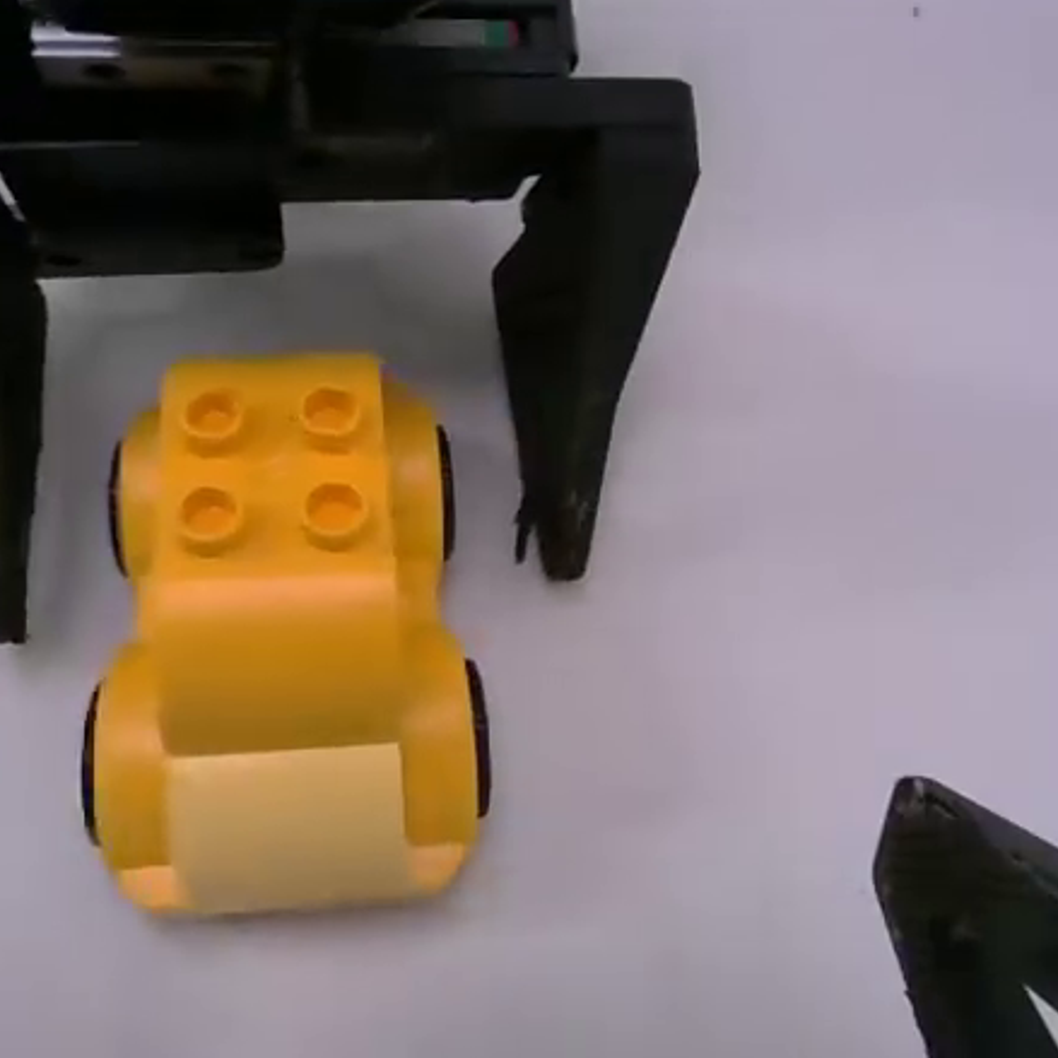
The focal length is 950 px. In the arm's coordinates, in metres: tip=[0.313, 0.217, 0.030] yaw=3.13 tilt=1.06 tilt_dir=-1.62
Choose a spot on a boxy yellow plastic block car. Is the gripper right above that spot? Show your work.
Boxy yellow plastic block car: pixel (285, 757)
Where the gripper would land: (396, 951)
Error right in the image ~ -0.017 m
Error up in the image ~ 0.019 m
Image right, in the arm's axes = (cos(yaw), sin(yaw)) = (cos(3.13), sin(3.13)) = (-1.000, 0.012)
Image up, in the arm's axes = (-sin(yaw), cos(yaw)) = (-0.012, -1.000)
Move = error right * image right + error up * image up = -0.017 * (-1.000, 0.012) + 0.019 * (-0.012, -1.000) = (0.017, -0.019) m
New position = tip + move = (0.313, 0.217) + (0.017, -0.019) = (0.330, 0.198) m
Length of the move = sqrt(0.017**2 + (-0.019)**2) = 0.025 m
Lined up (within 0.02 m)? 0.025 >= 0.02, so no
